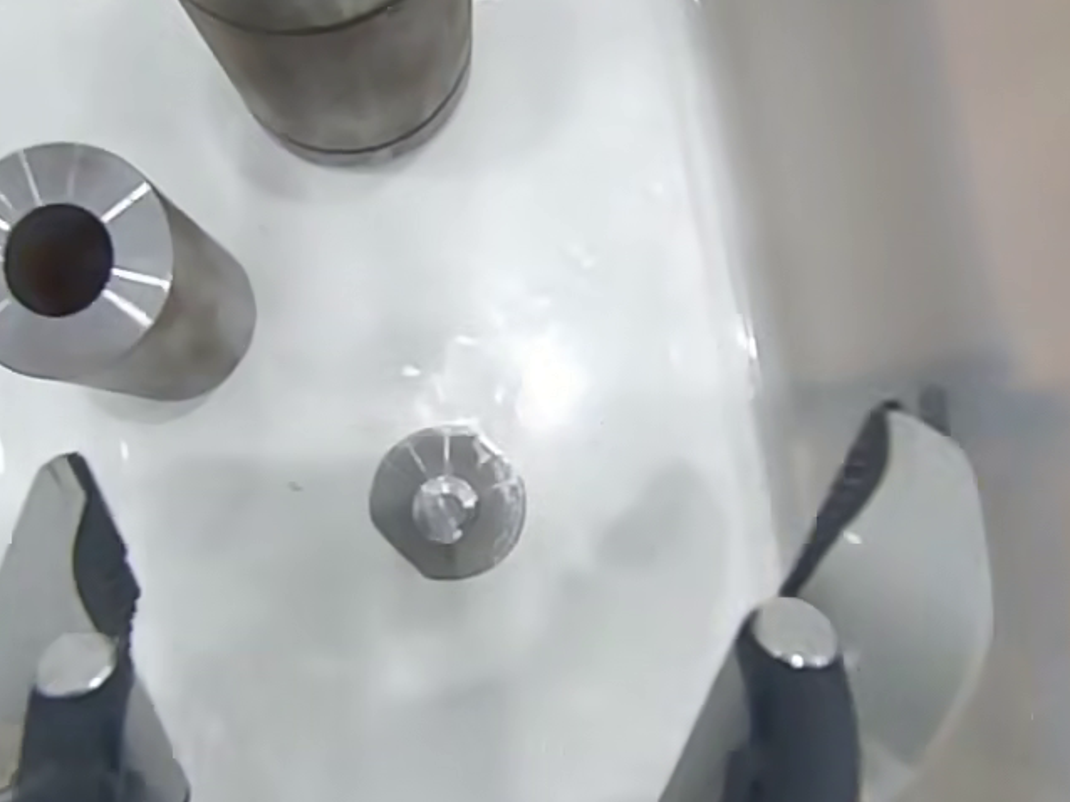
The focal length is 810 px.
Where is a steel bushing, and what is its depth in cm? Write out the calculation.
Location: (94, 276)
Edges: (13, 371), (170, 203)
Apparent size = √((170 - 13)² + (371 - 203)²) = 230 px
Actual size ≈ 3.6 cm
Distance = focal length · actual size / apparent size = 810 · 3.6 / 230 = 12.7 cm
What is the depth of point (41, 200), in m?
0.126
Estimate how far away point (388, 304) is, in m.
0.175
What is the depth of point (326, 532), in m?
0.174
